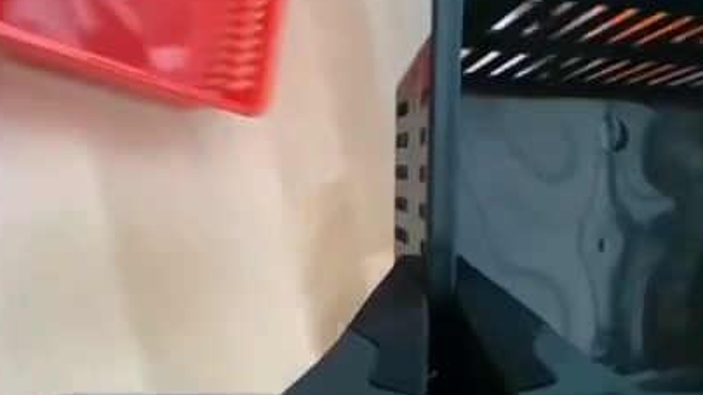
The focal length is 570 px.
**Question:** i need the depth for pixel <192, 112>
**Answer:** Estimated at 29.5cm.

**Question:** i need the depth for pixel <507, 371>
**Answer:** Estimated at 6.4cm.

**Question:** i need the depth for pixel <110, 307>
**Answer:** Estimated at 25.9cm.

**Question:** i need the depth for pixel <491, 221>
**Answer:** Estimated at 16.2cm.

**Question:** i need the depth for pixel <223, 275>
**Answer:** Estimated at 29.5cm.

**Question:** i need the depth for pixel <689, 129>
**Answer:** Estimated at 17.6cm.

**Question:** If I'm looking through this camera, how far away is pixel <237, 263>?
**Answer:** Maybe 30.2cm.

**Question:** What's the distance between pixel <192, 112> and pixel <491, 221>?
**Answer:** Roughly 18.9cm in a straight line.

